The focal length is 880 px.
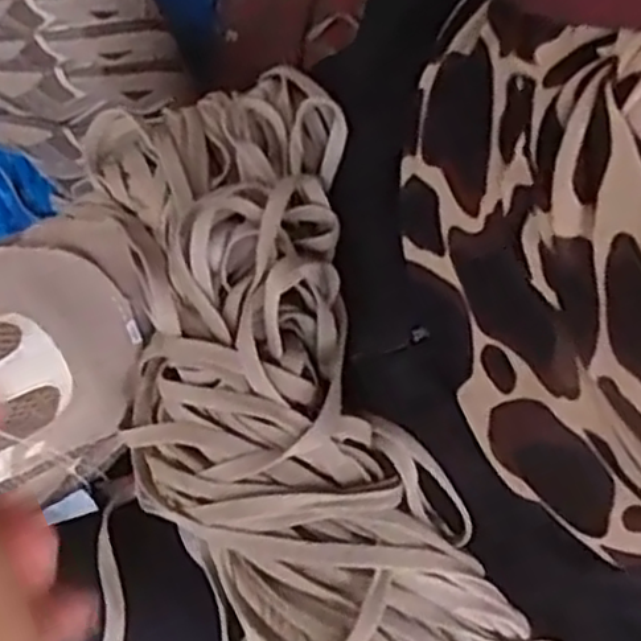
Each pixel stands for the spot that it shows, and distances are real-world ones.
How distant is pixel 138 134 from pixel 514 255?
23.2 cm

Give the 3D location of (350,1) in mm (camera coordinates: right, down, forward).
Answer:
(24, -325, 952)

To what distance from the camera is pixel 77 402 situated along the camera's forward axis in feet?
1.20

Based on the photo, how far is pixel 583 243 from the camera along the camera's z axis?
0.21 metres

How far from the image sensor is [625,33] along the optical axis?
19.8 cm

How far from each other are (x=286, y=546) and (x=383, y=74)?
0.661 ft

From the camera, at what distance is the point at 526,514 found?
12.60 inches

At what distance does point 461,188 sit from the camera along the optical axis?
29.2cm

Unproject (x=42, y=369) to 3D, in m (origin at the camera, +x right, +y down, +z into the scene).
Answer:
(-0.114, 0.020, 0.348)

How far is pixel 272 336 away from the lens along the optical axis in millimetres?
329

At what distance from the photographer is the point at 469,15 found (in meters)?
0.33

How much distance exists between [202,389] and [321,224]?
0.312 feet

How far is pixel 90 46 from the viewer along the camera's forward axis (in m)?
0.77

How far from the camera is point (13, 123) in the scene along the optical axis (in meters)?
0.80

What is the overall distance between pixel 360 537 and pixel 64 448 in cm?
15.2

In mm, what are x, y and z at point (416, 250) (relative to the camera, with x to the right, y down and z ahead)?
(31, -23, 314)
